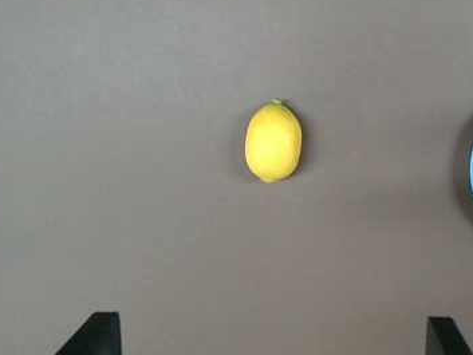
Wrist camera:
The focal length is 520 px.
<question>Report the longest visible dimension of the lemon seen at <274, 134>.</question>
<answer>8.9 cm.</answer>
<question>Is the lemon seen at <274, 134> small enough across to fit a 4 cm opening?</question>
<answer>No.</answer>
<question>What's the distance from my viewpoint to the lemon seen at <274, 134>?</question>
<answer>55.8 cm.</answer>
